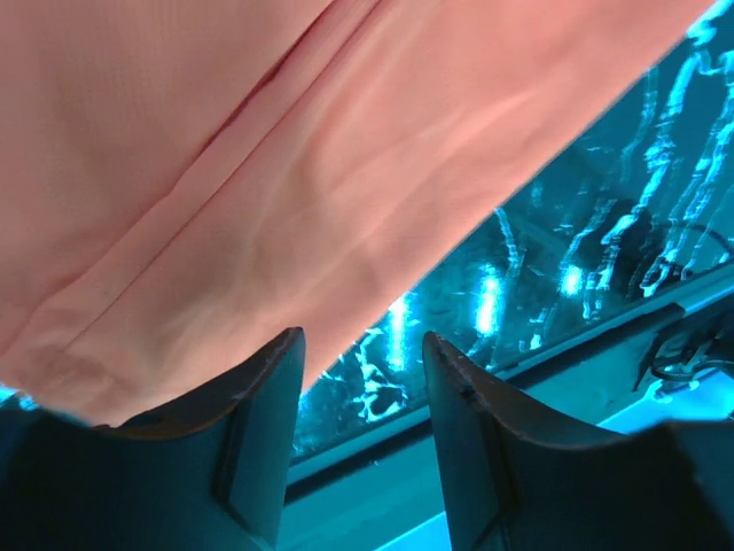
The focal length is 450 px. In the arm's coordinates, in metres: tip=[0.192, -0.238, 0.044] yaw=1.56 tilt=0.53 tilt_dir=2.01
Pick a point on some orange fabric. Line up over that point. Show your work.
Orange fabric: pixel (210, 195)
Going straight down, the gripper lands at: (325, 286)
Gap right in the image ≈ -0.034 m
Gap up in the image ≈ 0.046 m
Image right, in the arm's axes = (cos(yaw), sin(yaw)) = (cos(1.56), sin(1.56)) = (0.011, 1.000)
Image up, in the arm's axes = (-sin(yaw), cos(yaw)) = (-1.000, 0.011)
Move = gap right × image right + gap up × image up = -0.034 × (0.011, 1.000) + 0.046 × (-1.000, 0.011) = (-0.046, -0.033) m
Goal = tip + move = (0.192, -0.238) + (-0.046, -0.033) = (0.146, -0.271) m
Distance to move = √((-0.046)² + (-0.033)²) = 0.057 m
Lined up before the move (within 0.02 m)? 0.057 ≥ 0.02, so no
